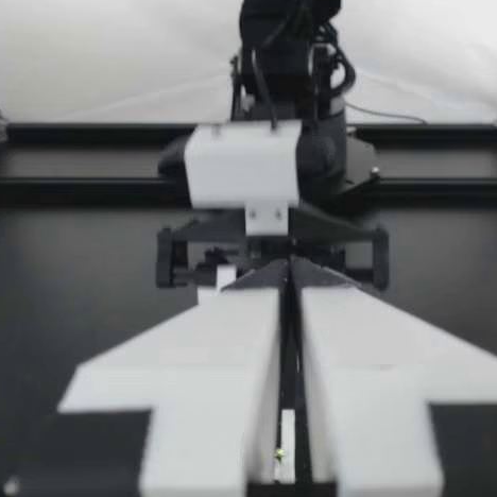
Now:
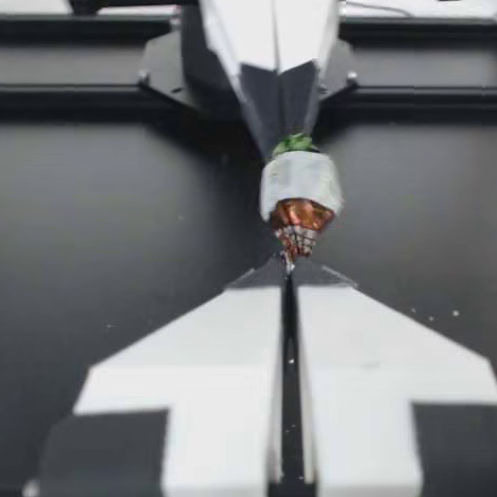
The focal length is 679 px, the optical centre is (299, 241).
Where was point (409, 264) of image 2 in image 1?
[419, 312]
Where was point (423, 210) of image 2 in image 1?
[431, 273]
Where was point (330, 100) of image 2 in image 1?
[357, 189]
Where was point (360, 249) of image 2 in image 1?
[381, 300]
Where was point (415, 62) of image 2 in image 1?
[428, 159]
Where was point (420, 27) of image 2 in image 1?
[432, 131]
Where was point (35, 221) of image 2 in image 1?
[131, 279]
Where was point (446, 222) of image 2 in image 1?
[449, 281]
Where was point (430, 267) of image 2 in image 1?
[435, 313]
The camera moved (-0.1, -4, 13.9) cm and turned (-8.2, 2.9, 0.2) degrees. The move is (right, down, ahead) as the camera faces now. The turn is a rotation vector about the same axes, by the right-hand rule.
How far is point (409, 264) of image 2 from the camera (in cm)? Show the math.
Match in image 1: (419, 312)
Lens distortion: small
With the camera's turn undone = (419, 312) rotated by (8.2, -2.9, -0.2) degrees = (383, 214)
Parallax in y = 214 - 264 = -50 px
Pixels from centre = 214 - 241 = -27 px
Depth = (focal length * move down - pixels from centre * move ahead) / parallax = (679 * (-4) - (-27) * 13.9) / (-50) = (-2716 - (-375.3)) / (-50) = -2340.7 / (-50) = 46.8 cm
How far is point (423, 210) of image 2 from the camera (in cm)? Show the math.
Match in image 1: (431, 273)
Lens distortion: small
With the camera's turn undone = (431, 273) rotated by (8.2, -2.9, -0.2) degrees = (396, 175)
Parallax in y = 175 - 210 = -35 px
Pixels from centre = 175 - 241 = -66 px
Depth = (focal length * move down - pixels from centre * move ahead) / parallax = (679 * (-4) - (-66) * 13.9) / (-35) = (-2716 - (-917.4)) / (-35) = -1798.6 / (-35) = 51.4 cm
